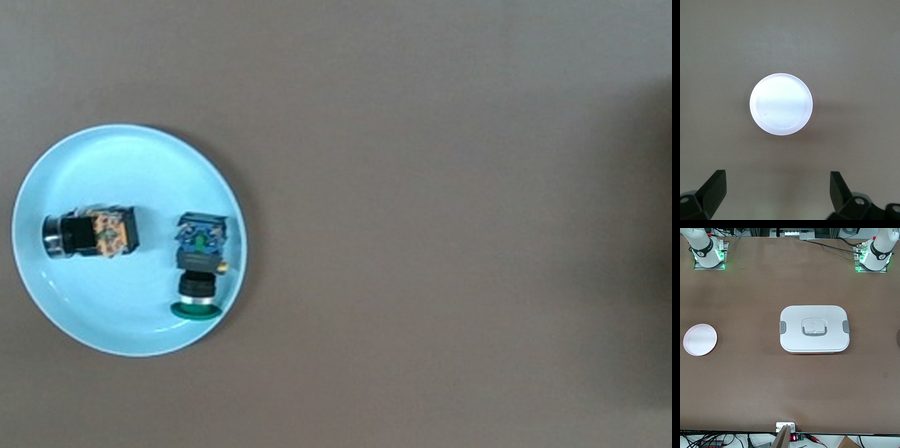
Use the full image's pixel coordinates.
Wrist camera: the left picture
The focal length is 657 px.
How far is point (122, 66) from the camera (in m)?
0.48
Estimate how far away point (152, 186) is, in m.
0.50
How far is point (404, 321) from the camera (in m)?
0.51
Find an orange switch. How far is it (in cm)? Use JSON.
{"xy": [92, 234], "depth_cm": 49.4}
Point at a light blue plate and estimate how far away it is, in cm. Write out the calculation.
Location: (95, 306)
Edges: (12, 241), (247, 241)
Size in the image = 247 − 12 = 235 px
Actual size ≈ 18.4 cm
Depth = focal length × actual size / size in the image = 657 × 18.4 / 235 = 51.4 cm
